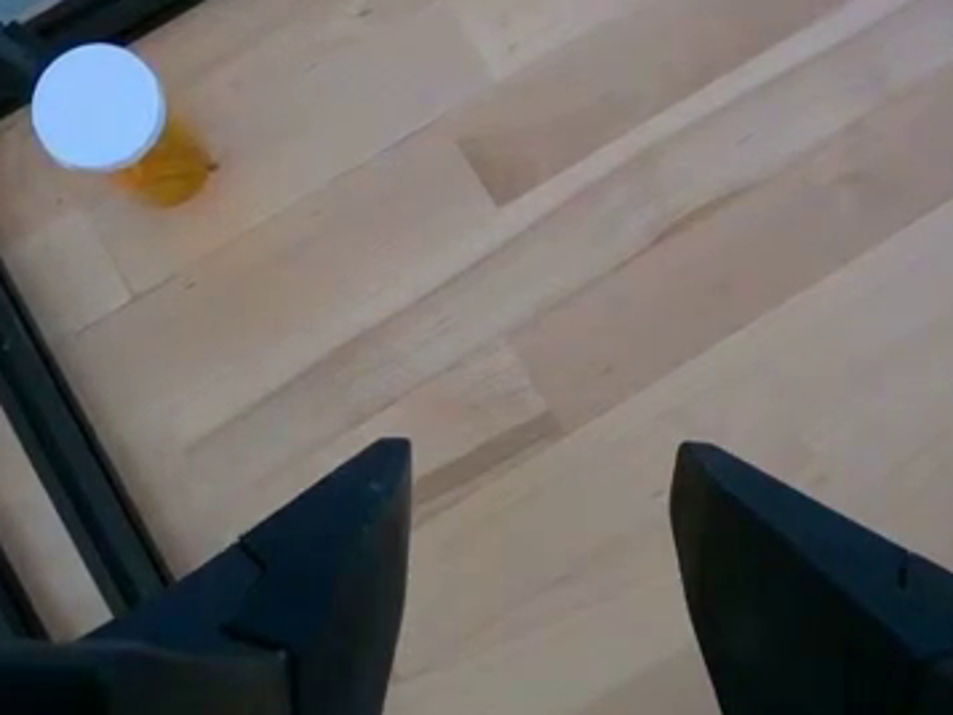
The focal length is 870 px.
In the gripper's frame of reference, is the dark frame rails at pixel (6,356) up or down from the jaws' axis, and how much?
Down by 0.065 m
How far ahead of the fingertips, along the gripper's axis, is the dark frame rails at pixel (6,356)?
About 0.217 m
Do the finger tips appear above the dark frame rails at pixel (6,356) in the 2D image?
No
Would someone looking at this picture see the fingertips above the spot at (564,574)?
Yes
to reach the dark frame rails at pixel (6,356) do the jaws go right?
No
